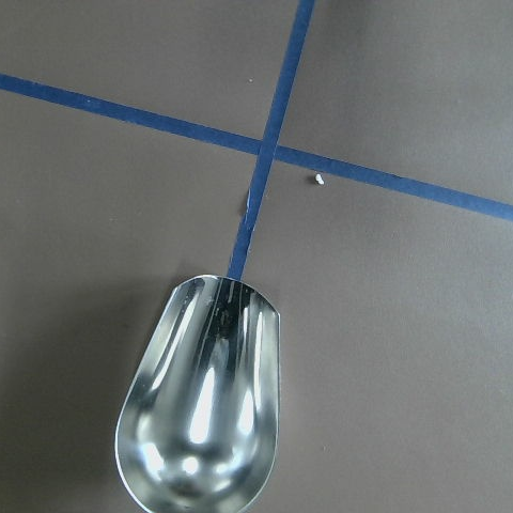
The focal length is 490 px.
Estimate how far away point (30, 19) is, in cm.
32.8
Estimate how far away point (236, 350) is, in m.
0.319
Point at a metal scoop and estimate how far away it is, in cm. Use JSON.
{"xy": [198, 421], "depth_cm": 31.2}
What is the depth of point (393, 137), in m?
0.333
